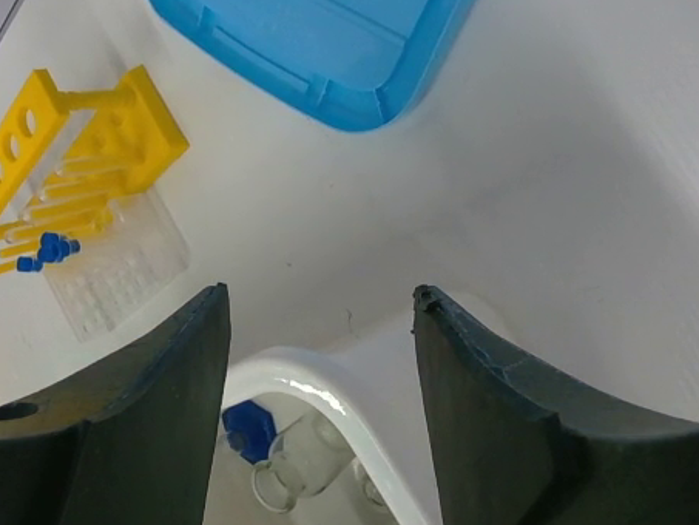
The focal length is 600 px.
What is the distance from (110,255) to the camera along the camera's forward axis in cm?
53.3

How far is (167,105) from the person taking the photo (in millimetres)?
457

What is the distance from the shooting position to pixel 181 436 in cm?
9.8

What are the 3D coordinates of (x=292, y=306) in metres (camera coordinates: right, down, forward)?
(-0.042, 0.031, 0.439)

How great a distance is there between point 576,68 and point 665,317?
13.4cm

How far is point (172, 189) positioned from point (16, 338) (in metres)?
0.330

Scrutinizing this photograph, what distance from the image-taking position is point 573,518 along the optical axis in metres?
0.061

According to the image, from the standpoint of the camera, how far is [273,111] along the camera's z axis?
1.334 ft

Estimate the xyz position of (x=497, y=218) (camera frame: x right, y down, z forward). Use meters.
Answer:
(0.084, -0.025, 0.343)

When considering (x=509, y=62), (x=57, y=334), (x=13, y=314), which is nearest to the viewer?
(x=509, y=62)

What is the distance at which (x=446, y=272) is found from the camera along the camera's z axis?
367 millimetres

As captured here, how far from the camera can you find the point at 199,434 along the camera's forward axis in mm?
112

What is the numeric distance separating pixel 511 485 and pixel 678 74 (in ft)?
0.890

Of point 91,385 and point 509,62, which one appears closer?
point 91,385

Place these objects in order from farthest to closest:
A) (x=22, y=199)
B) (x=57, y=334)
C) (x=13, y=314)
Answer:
(x=13, y=314), (x=57, y=334), (x=22, y=199)

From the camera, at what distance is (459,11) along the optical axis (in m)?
0.316

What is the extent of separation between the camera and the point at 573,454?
0.057 meters

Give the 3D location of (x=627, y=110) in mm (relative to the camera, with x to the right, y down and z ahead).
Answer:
(137, -75, 296)

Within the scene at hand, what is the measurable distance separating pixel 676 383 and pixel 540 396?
276mm

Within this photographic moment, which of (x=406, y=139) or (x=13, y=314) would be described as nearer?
(x=406, y=139)

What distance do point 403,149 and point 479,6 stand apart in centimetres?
9.0
